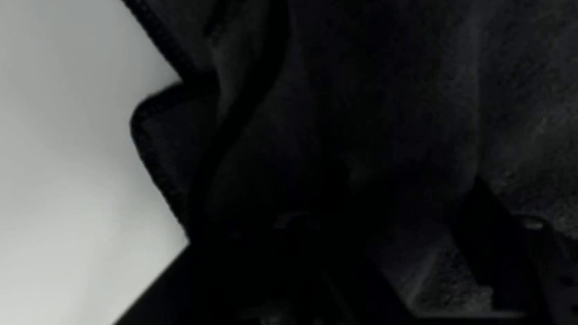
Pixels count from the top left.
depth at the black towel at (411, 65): 5.3 inches
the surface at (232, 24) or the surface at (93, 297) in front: the surface at (232, 24)
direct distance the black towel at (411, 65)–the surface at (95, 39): 3.8 inches
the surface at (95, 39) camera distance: 6.3 inches
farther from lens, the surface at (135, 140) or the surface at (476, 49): the surface at (135, 140)
